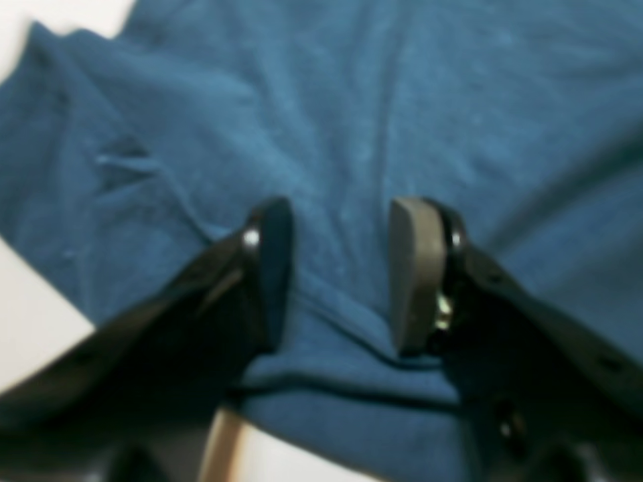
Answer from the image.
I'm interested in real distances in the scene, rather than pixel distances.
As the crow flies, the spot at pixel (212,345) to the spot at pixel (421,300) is 2 in.
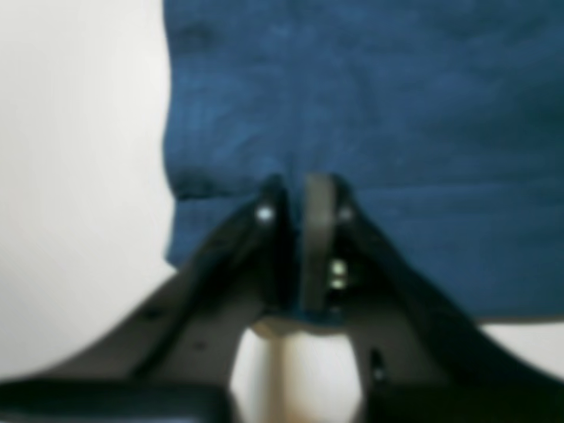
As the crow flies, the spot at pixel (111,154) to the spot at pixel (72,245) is 2 in.
